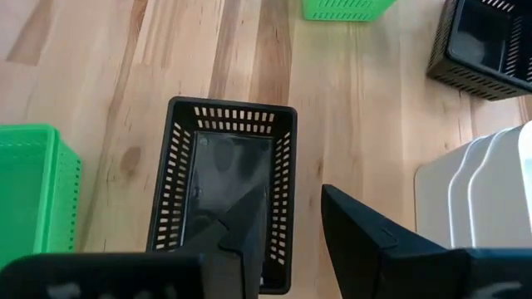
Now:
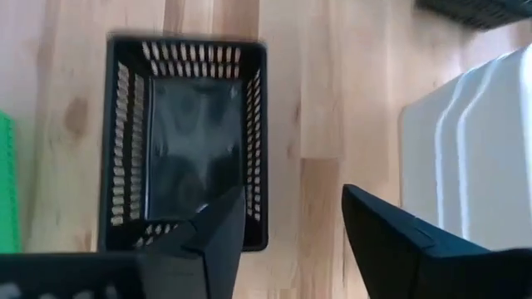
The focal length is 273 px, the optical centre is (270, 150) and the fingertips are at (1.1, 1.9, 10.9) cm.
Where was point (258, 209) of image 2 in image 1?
[282, 254]
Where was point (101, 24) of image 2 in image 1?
[160, 89]
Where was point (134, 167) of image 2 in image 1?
[175, 207]
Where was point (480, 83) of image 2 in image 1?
[485, 152]
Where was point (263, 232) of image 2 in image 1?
[286, 276]
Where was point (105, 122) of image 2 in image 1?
[161, 165]
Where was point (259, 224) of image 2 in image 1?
[283, 268]
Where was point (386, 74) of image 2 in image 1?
[401, 136]
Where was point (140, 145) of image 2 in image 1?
[182, 187]
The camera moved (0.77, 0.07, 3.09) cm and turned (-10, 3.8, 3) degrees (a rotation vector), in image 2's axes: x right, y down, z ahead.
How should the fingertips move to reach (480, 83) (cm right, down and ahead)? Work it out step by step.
Match in image 1: (485, 152)
Lens distortion: small
Corrected for the turn = (485, 152) rotated by (10, -3.8, -3) degrees = (459, 94)
Parallax in x = 459 - 480 = -21 px
Pixels from centre = 459 - 270 = 189 px
Depth = (focal length · move right - pixels from centre · move ahead) / parallax = (273 · 0.77 - 189 · 3.09) / (-21) = (210.21 - 584.01) / (-21) = -373.8 / (-21) = 17.8 cm
Right of the camera ≈ 13.9 cm
Down from the camera ≈ -4.5 cm
From the fingertips = (right, down, depth) - fingertips = (13.9, -4.5, 17.8) - (1.1, 1.9, 10.9) = (12.8, -6.4, 6.9) cm
Would the fingertips close on that exact spot? no
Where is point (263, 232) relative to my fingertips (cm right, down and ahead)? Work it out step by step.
Match in image 1: (286, 276)
Lens distortion: small
Corrected for the turn = (286, 276) rotated by (10, -3.8, -3) degrees = (272, 221)
Parallax in y = 221 - 232 = -11 px
Pixels from centre = 221 - 150 = 71 px
Depth = (focal length · move down - pixels from centre · move ahead) / parallax = (273 · 0.07 - 71 · 3.09) / (-11) = (19.11 - 219.39) / (-11) = -200.28 / (-11) = 18.2 cm
Right of the camera = (x - centre x) · depth / focal length = (263 - 270) · 18.2 / 273 = -0.5 cm
Down from the camera = (y - centre y) · depth / focal length = (232 - 150) · 18.2 / 273 = 5.5 cm
From the fingertips = (right, down, depth) - fingertips = (-0.5, 5.5, 18.2) - (1.1, 1.9, 10.9) = (-1.6, 3.6, 7.3) cm
Would the fingertips close on that exact spot? no
